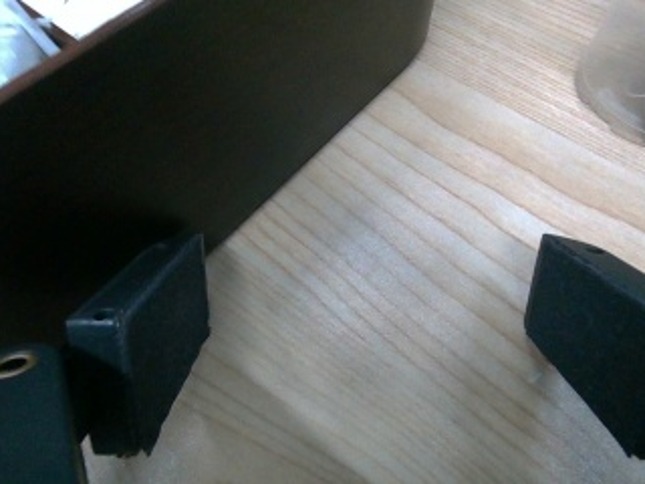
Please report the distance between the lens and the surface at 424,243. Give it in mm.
Approximately 112 mm
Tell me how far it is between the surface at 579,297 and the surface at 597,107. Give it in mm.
Approximately 88 mm
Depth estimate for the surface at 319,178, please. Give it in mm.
Approximately 122 mm
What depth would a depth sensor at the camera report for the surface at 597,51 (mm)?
Approximately 144 mm
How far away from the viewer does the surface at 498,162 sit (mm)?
Approximately 124 mm
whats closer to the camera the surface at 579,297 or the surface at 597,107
The surface at 579,297
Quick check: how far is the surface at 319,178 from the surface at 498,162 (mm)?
Approximately 51 mm
